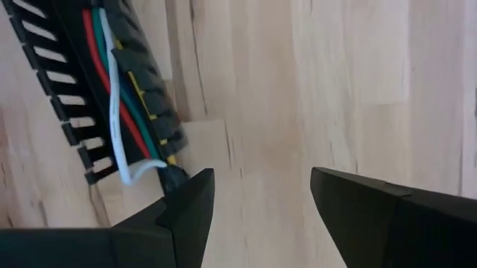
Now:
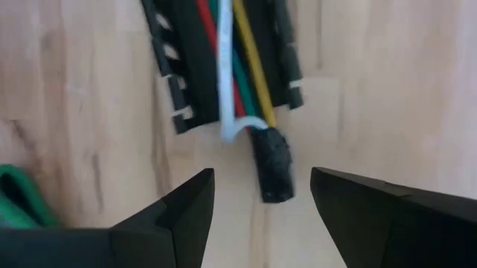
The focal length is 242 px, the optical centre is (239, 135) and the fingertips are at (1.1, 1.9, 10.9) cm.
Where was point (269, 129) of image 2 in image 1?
[169, 166]
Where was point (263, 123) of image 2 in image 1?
[163, 163]
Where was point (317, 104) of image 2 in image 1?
[208, 139]
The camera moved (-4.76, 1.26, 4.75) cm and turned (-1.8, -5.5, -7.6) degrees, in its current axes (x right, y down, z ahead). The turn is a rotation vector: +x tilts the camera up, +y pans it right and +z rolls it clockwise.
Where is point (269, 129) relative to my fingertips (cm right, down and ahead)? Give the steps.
In image 1: (169, 166)
Lens distortion: small
Corrected for the turn = (169, 166) rotated by (1.8, 5.5, 7.6) degrees = (191, 150)
Disparity in x = 191 - 269 = -78 px
Pixels from centre = 191 - 239 = -48 px
Depth = (focal length × move right - pixels from centre × move ahead) / disparity = (242 × (-4.76) - (-48) × 4.75) / (-78) = (-1151.92 - (-228)) / (-78) = -923.92 / (-78) = 11.8 cm
Right of the camera = (x - centre x) × depth / focal length = (269 - 239) × 11.8 / 242 = 1.5 cm
Down from the camera = (y - centre y) × depth / focal length = (129 - 135) × 11.8 / 242 = -0.3 cm
From the fingertips = (right, down, depth) - fingertips = (1.5, -0.3, 11.8) - (1.1, 1.9, 10.9) = (0.4, -2.2, 0.9) cm
Would closing now pinch that exact spot? no
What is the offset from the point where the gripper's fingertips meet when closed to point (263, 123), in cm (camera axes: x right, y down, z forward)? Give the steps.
In image 1: (163, 163)
Lens distortion: small
Corrected for the turn = (163, 163) rotated by (1.8, 5.5, 7.6) degrees = (186, 146)
Disparity in x = 186 - 263 = -77 px
Pixels from centre = 186 - 239 = -53 px
Depth = (focal length × move right - pixels from centre × move ahead) / disparity = (242 × (-4.76) - (-53) × 4.75) / (-77) = (-1151.92 - (-251.75)) / (-77) = -900.17 / (-77) = 11.7 cm
Right of the camera = (x - centre x) × depth / focal length = (263 - 239) × 11.7 / 242 = 1.2 cm
Down from the camera = (y - centre y) × depth / focal length = (123 - 135) × 11.7 / 242 = -0.6 cm
From the fingertips = (right, down, depth) - fingertips = (1.2, -0.6, 11.7) - (1.1, 1.9, 10.9) = (0.1, -2.5, 0.8) cm
Would closing now pinch that exact spot? no
